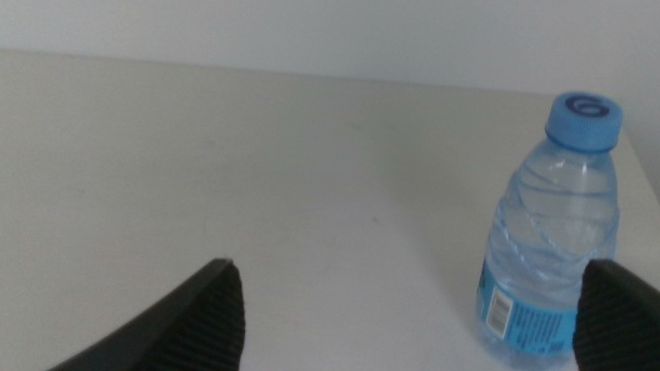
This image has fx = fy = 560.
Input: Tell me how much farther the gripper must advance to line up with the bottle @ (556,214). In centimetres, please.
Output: 14.4
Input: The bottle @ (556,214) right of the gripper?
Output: yep
